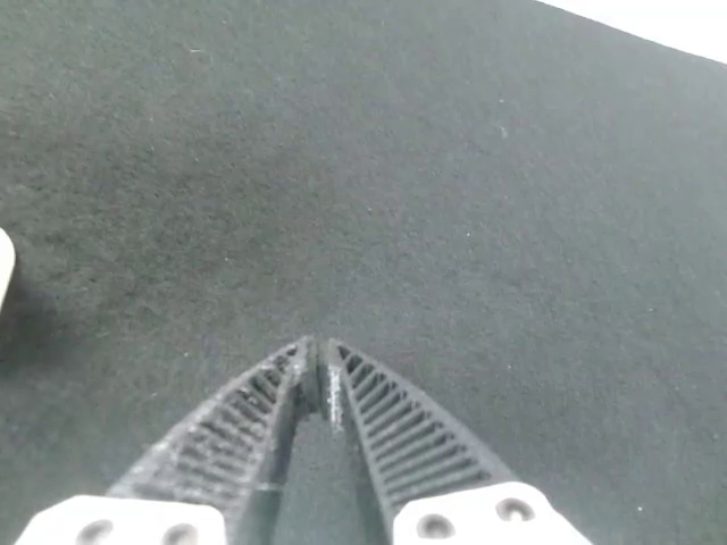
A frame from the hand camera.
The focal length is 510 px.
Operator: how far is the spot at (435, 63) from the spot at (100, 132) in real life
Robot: The estimated distance from the spot at (435, 63) to the spot at (100, 132) is 20 centimetres.
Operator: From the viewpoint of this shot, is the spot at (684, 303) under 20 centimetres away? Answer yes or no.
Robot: No
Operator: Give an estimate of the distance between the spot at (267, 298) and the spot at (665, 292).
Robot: A straight line from the spot at (267, 298) to the spot at (665, 292) would be 22 centimetres long.
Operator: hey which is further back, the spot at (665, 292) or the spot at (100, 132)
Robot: Depth comparison of the spot at (665, 292) and the spot at (100, 132): the farther is the spot at (665, 292).
